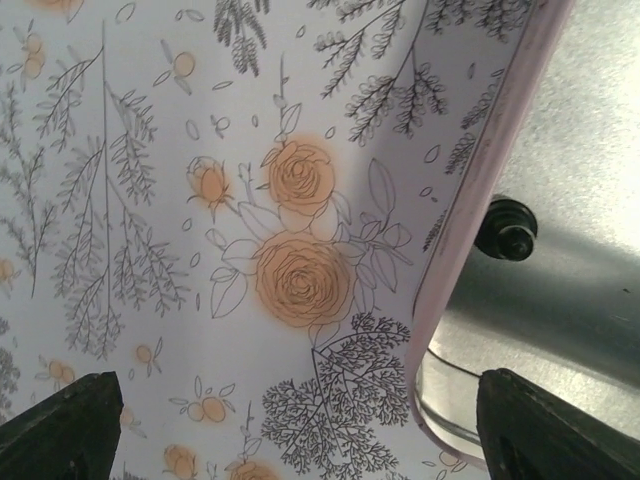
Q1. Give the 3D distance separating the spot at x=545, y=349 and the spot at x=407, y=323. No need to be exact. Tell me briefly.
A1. Somewhere around 2 in.

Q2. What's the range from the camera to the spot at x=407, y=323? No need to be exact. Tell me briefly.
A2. 7 in.

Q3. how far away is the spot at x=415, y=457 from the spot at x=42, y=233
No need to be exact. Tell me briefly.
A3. Around 8 in.

